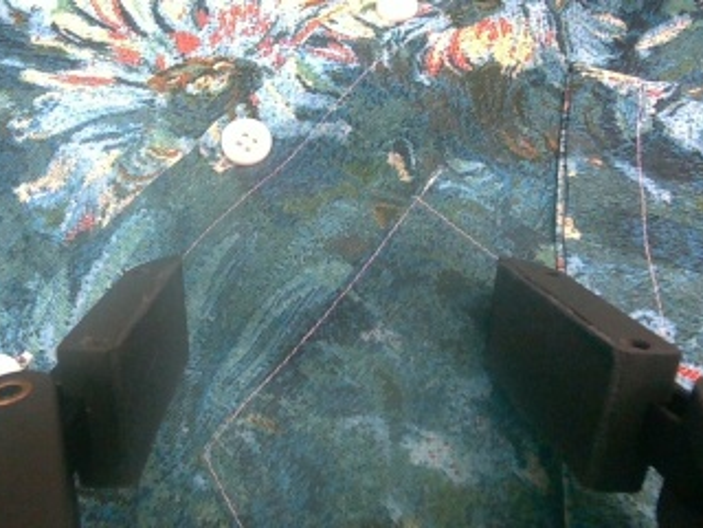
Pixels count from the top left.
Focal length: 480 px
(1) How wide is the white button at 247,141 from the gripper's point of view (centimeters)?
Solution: around 1.3 cm
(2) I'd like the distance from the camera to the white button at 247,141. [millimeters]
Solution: around 121 mm
